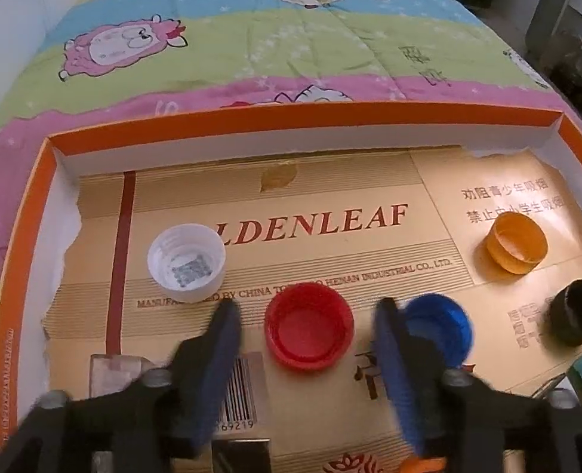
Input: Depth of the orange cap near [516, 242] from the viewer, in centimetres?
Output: 14.9 centimetres
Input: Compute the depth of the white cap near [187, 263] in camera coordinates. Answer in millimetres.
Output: 136 millimetres
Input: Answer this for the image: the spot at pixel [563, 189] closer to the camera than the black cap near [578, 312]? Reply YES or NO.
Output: NO
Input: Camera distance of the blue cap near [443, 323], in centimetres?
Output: 12.2 centimetres
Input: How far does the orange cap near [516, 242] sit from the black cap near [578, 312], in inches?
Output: 1.9 inches
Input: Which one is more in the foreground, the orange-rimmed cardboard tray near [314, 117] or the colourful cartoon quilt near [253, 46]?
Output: The orange-rimmed cardboard tray
